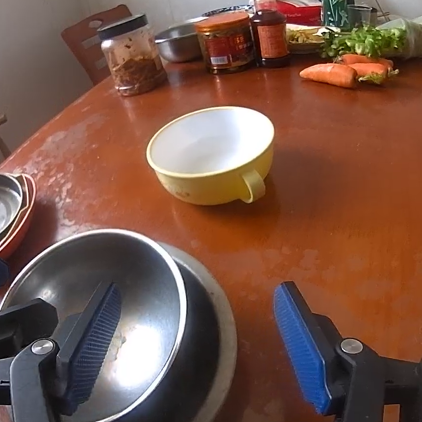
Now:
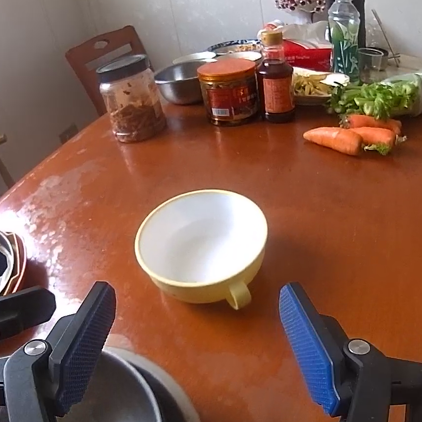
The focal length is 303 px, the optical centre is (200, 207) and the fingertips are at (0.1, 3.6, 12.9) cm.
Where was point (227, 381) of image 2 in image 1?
[249, 275]
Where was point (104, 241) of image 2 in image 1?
[112, 171]
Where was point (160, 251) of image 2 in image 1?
[170, 157]
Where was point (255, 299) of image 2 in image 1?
[268, 195]
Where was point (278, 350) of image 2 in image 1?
[298, 243]
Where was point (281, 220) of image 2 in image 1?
[285, 137]
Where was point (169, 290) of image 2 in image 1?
[182, 189]
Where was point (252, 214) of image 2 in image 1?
[257, 122]
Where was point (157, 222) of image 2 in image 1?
[165, 137]
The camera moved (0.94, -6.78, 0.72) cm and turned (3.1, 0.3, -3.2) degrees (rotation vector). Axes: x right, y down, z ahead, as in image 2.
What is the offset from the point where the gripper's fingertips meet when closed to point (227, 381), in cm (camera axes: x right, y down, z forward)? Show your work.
Same point in image 1: (249, 275)
Lens distortion: too large to triangulate
Depth ≈ 19.8 cm
Right of the camera ≈ 2.0 cm
Down from the camera ≈ 12.9 cm
From the fingertips = (right, down, depth) - fingertips = (2.0, 12.9, 19.8) - (0.1, 3.6, 12.9) = (1.9, 9.3, 6.9) cm
Between the fingers? no
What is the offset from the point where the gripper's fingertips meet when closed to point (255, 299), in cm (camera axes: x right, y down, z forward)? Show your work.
Same point in image 1: (268, 195)
Lens distortion: small
Corrected for the turn = (268, 195) rotated by (-3.1, -0.3, 3.2) degrees = (266, 215)
Shift in y = 215 - 299 = -84 px
Pixels from centre = 215 - 207 = 8 px
Depth = (focal length * move down - pixels from centre * move ahead) / shift = (303 * (-6.78) - 8 * 0.72) / (-84) = (-2054.34 - 5.76) / (-84) = -2060.1 / (-84) = 24.5 cm
Right of the camera ≈ 4.6 cm
Down from the camera ≈ 7.8 cm
From the fingertips = (right, down, depth) - fingertips = (4.6, 7.8, 24.5) - (0.1, 3.6, 12.9) = (4.5, 4.2, 11.6) cm
Between the fingers? no
